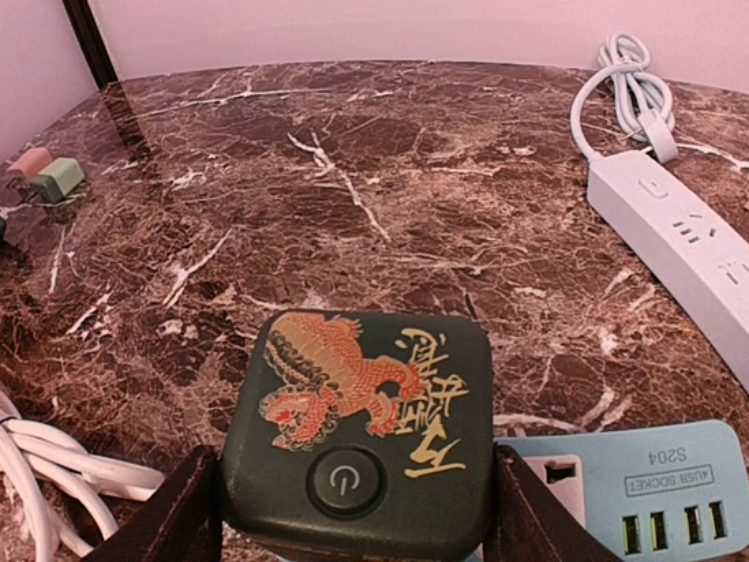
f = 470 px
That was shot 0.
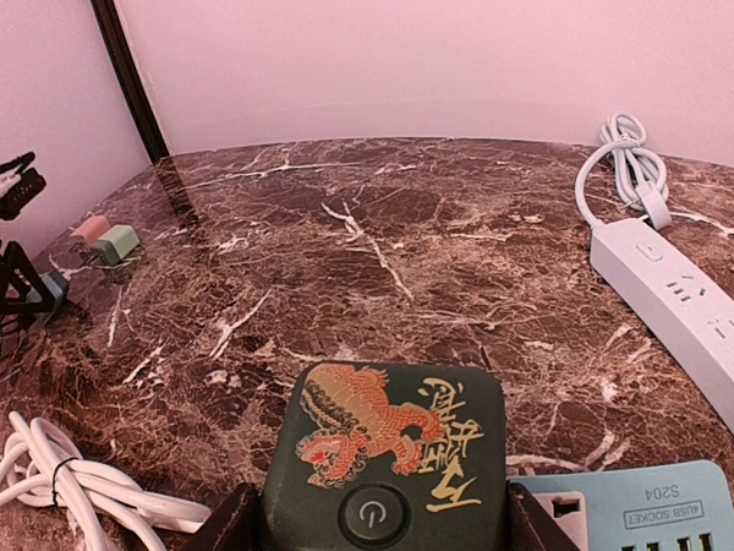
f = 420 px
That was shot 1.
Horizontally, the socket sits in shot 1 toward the right.
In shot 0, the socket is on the right.
